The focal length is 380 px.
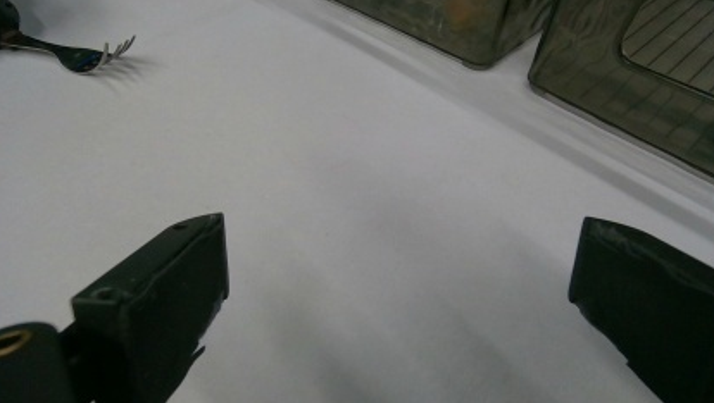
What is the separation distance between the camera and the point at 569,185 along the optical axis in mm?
158

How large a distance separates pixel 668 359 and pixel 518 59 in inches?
7.33

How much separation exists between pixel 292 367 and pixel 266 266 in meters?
0.040

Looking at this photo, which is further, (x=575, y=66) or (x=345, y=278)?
(x=575, y=66)

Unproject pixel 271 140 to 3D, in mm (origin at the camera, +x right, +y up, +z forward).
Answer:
(-42, 30, 187)

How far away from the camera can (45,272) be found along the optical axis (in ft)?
0.488

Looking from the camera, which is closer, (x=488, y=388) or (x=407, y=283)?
(x=488, y=388)

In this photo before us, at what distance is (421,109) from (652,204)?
0.108 meters

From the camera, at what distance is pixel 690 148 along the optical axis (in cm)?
15.5

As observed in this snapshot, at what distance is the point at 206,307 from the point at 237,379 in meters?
0.057

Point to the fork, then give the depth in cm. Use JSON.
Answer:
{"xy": [85, 54], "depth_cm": 23.9}

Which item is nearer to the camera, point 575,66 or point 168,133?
point 575,66

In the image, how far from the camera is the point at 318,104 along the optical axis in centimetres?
20.1

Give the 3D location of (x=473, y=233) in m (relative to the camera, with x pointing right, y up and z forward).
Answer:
(0.046, -0.013, 0.147)

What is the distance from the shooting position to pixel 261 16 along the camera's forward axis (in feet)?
0.869

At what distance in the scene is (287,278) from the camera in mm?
141

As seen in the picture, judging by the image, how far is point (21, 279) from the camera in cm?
14.8

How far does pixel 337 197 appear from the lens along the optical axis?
16.2 centimetres
